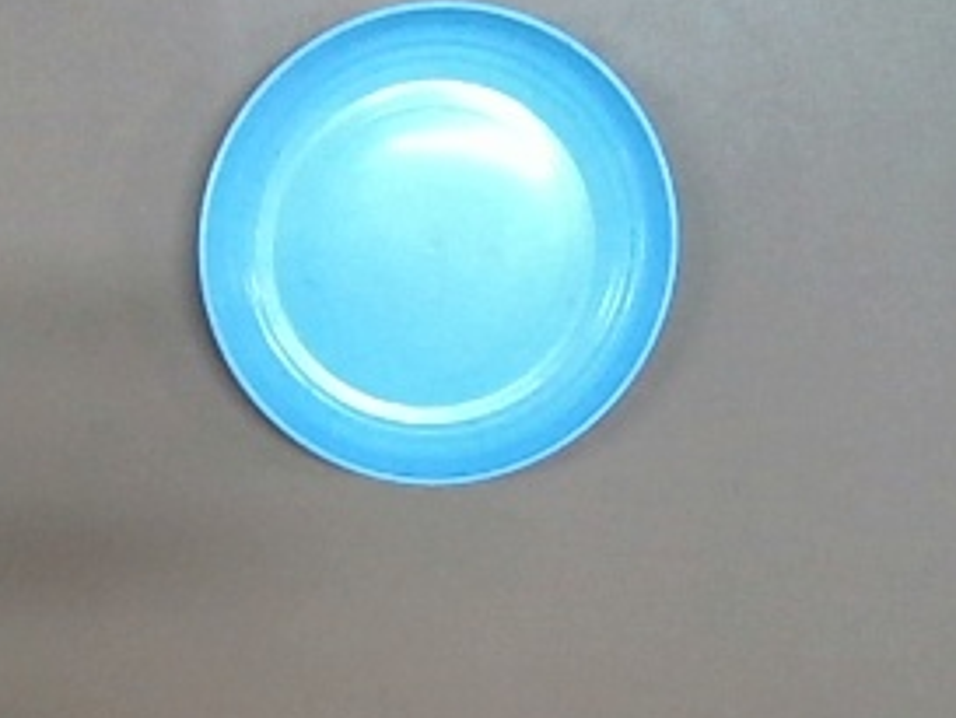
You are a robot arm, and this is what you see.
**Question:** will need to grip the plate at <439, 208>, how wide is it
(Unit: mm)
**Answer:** 197 millimetres.

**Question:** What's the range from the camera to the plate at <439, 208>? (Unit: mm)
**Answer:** 571 millimetres.

